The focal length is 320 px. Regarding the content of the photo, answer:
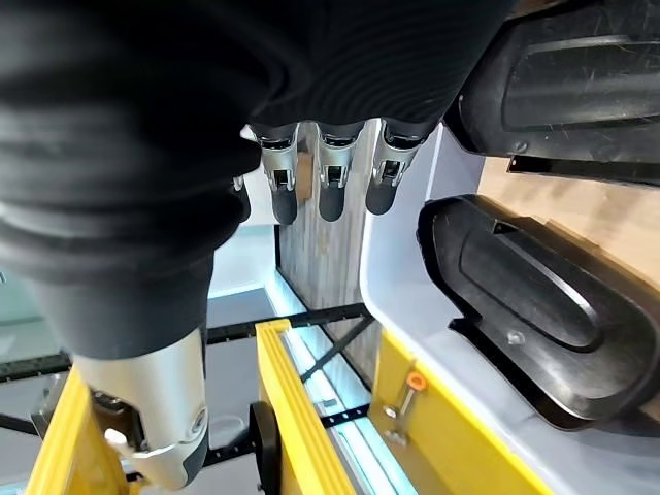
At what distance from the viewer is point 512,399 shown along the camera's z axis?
29.5 cm

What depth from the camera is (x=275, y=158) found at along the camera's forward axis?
0.146m

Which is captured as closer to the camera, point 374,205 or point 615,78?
point 374,205

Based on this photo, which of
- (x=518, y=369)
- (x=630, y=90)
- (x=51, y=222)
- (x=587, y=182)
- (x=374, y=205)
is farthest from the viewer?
(x=518, y=369)

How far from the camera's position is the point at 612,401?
23.2 centimetres

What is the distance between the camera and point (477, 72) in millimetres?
310

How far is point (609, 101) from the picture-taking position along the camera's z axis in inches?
8.56

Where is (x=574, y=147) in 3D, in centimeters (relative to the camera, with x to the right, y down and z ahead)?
(19.7, -8.7, 24.6)

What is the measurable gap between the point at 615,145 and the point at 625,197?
0.119 ft

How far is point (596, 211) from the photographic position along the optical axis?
9.53 inches

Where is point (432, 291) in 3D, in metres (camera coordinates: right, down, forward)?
(0.153, 0.036, 0.423)

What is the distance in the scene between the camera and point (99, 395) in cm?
6.7

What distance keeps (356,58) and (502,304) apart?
31.6 cm

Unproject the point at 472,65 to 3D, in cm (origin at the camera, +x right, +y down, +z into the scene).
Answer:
(3.5, -4.4, 7.2)

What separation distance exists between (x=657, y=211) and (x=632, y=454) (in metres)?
0.179

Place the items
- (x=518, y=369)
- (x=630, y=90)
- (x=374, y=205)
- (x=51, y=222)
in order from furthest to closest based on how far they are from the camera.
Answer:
1. (x=518, y=369)
2. (x=630, y=90)
3. (x=374, y=205)
4. (x=51, y=222)

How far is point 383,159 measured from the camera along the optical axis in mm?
138

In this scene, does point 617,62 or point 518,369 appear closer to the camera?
point 617,62

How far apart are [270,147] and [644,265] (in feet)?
0.858

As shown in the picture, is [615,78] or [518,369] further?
[518,369]

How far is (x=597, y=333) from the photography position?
237 mm

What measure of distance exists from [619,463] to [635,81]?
0.267 m

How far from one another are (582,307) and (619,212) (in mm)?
72
